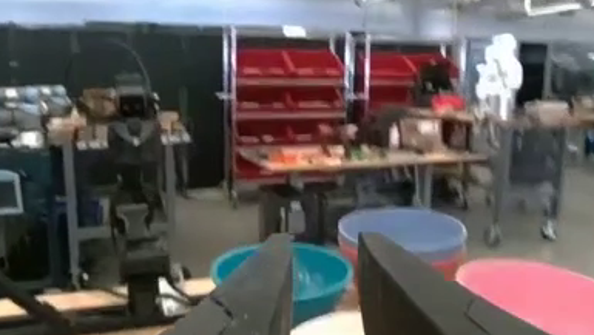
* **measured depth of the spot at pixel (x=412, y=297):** 0.08 metres
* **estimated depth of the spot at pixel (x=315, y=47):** 4.24 metres
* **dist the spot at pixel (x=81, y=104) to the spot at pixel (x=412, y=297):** 3.53 metres
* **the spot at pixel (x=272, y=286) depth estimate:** 0.08 metres
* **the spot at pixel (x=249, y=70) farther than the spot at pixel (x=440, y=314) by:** 4.00 metres
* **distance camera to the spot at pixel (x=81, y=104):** 3.26 metres
